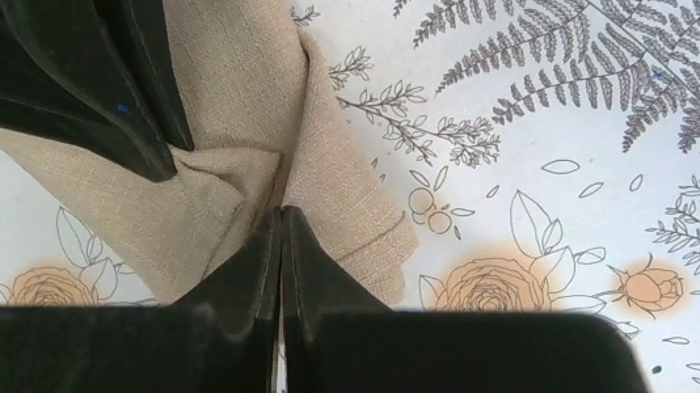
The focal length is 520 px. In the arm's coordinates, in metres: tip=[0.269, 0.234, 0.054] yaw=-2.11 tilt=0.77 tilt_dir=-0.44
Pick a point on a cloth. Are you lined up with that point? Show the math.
Cloth: pixel (270, 134)
Spot straight below the gripper: (295, 193)
Offset right in the image ~ -0.008 m
Offset up in the image ~ 0.022 m
Image right, in the arm's axes = (cos(yaw), sin(yaw)) = (cos(-2.11), sin(-2.11)) = (-0.513, -0.858)
Image up, in the arm's axes = (-sin(yaw), cos(yaw)) = (0.858, -0.513)
Move = offset right * image right + offset up * image up = -0.008 * (-0.513, -0.858) + 0.022 * (0.858, -0.513) = (0.023, -0.004) m
Target = tip + move = (0.269, 0.234) + (0.023, -0.004) = (0.292, 0.230) m
Distance to move = sqrt(0.023**2 + (-0.004)**2) = 0.023 m
Lined up (within 0.02 m)? 0.023 >= 0.02, so no
